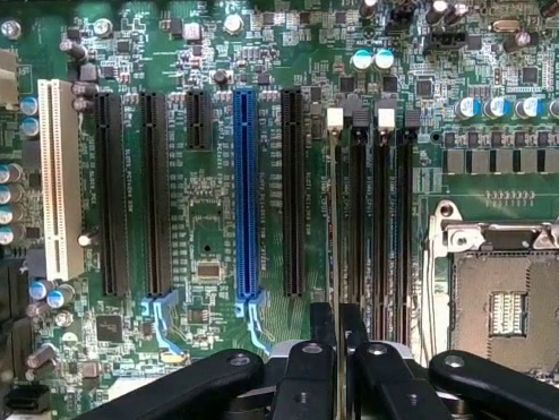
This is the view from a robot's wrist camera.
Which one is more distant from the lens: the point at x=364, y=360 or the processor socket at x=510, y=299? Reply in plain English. It's the processor socket at x=510, y=299.
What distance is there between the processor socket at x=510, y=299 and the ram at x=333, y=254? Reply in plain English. That's roughly 8.3 cm.
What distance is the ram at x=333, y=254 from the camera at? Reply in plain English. It's roughly 19.7 cm from the lens.
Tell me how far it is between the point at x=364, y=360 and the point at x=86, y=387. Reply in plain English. About 16.4 cm.
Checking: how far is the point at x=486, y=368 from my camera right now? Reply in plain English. The point at x=486, y=368 sits about 10.0 cm away.
